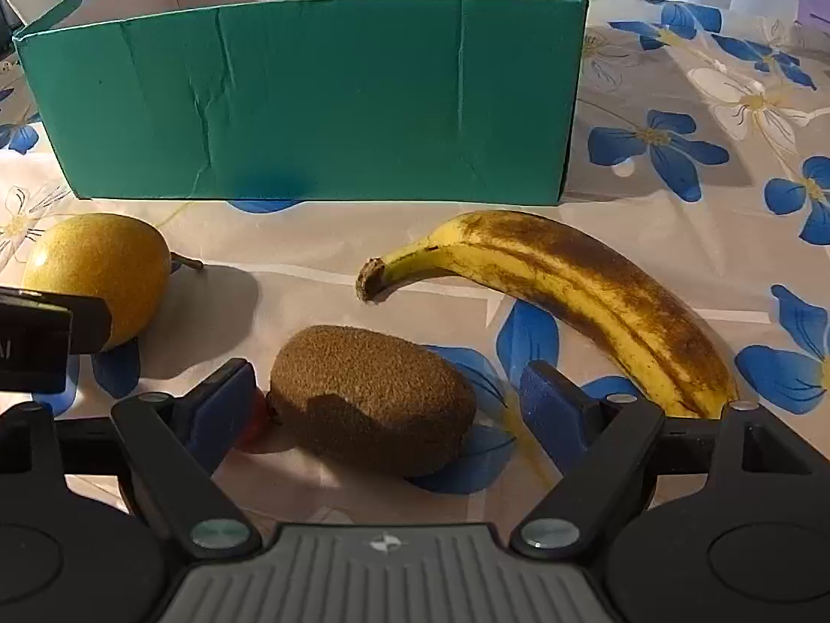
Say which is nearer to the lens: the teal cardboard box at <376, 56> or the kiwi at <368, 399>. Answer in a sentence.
Between the teal cardboard box at <376, 56> and the kiwi at <368, 399>, the lens is nearest to the kiwi.

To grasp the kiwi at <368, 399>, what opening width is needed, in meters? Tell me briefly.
For the kiwi at <368, 399>, the width is 0.045 meters.

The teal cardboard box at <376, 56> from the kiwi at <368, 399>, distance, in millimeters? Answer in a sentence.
The teal cardboard box at <376, 56> and the kiwi at <368, 399> are 142 millimeters apart.

